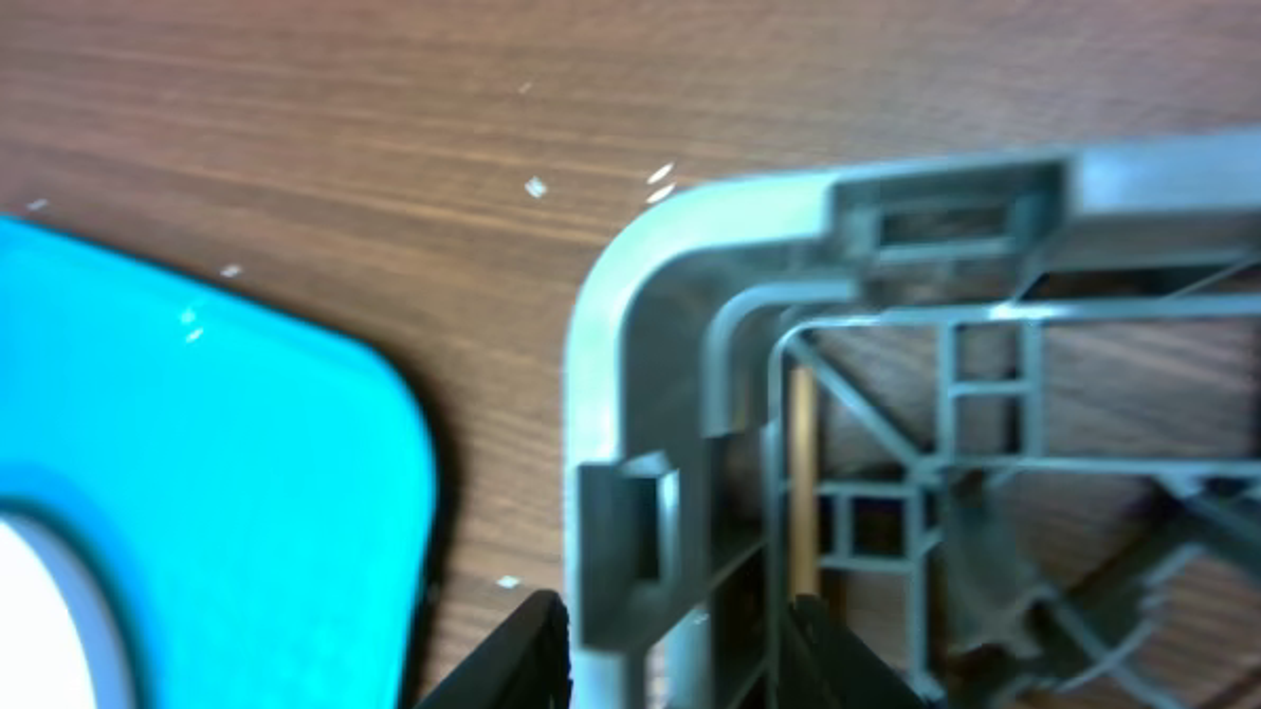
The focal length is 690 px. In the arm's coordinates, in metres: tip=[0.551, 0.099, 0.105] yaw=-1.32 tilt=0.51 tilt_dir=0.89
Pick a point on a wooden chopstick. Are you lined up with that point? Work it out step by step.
Wooden chopstick: pixel (800, 477)
Spot straight below the gripper: (786, 498)
Error right in the picture ≈ 0.004 m
Error up in the picture ≈ 0.006 m
Picture right, in the arm's axes = (cos(yaw), sin(yaw)) = (cos(-1.32), sin(-1.32)) = (0.248, -0.969)
Picture up, in the arm's axes = (-sin(yaw), cos(yaw)) = (0.969, 0.248)
Move = error right · picture right + error up · picture up = 0.004 · (0.248, -0.969) + 0.006 · (0.969, 0.248) = (0.007, -0.002) m
New position = tip + move = (0.551, 0.099) + (0.007, -0.002) = (0.558, 0.097) m
Distance to move = √(0.007² + (-0.002)²) = 0.007 m
Lined up (within 0.02 m)? 0.007 < 0.02, so yes
